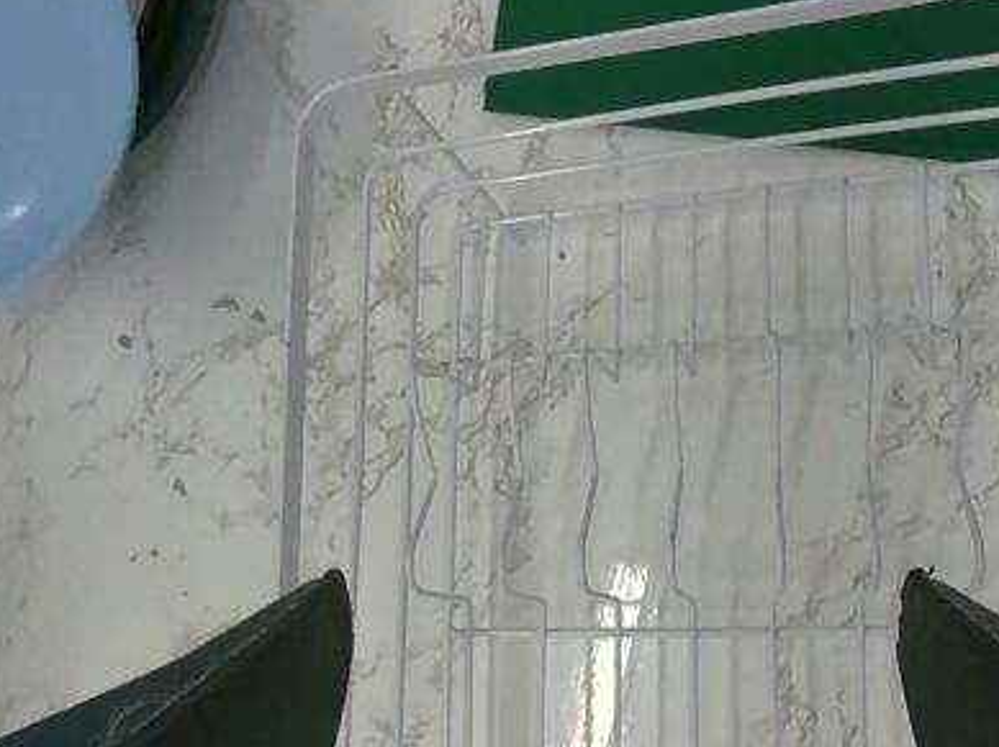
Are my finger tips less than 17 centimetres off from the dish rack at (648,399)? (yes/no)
No
